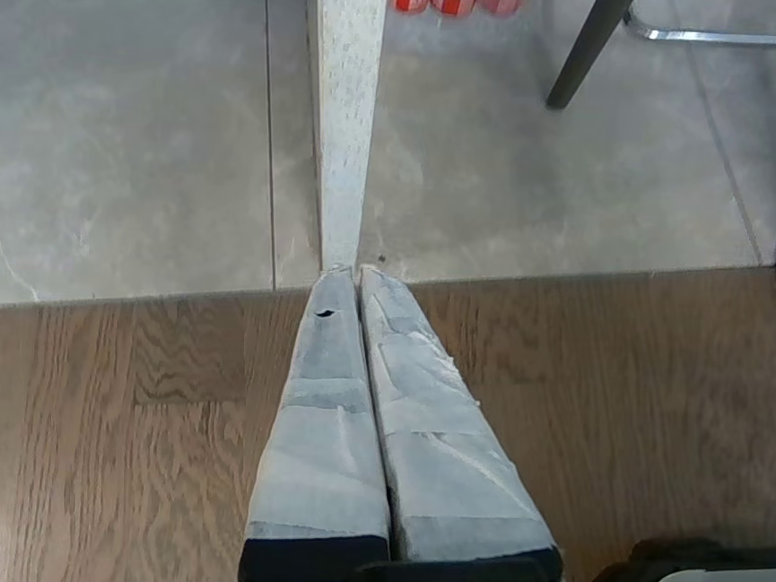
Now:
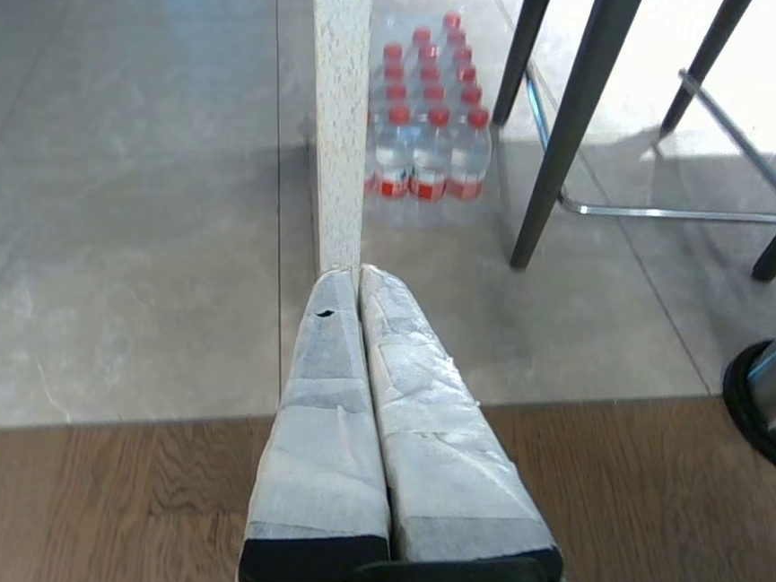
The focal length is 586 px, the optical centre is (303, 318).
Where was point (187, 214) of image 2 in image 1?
[154, 36]
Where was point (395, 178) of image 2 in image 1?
out of view
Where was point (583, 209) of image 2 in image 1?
[652, 34]
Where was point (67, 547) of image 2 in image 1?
[50, 439]
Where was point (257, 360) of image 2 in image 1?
[247, 225]
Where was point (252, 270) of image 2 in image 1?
[237, 111]
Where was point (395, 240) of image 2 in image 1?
[409, 68]
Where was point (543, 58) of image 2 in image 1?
out of view
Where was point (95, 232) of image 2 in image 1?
[43, 61]
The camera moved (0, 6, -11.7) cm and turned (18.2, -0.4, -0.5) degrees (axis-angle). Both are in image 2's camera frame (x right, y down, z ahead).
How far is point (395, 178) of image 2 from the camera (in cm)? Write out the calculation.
Same point in image 1: out of view, so can't triangulate
Depth by eye ≈ 96.1 cm
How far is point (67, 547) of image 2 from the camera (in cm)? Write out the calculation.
Same point in image 1: (50, 439)
Lens distortion: small
Without the rotation = (50, 439) rotated by (-18.2, 0.4, 0.5) degrees = (21, 651)
Disparity in y = 651 - 547 = 104 px
Pixels from centre = 651 - 318 = 333 px
Depth = (focal length × move down - pixels from centre × move ahead) / disparity = (586 × 6 - 333 × (-11.7)) / 104 = (3516 - (-3896.1)) / 104 = 7412.1 / 104 = 71.3 cm
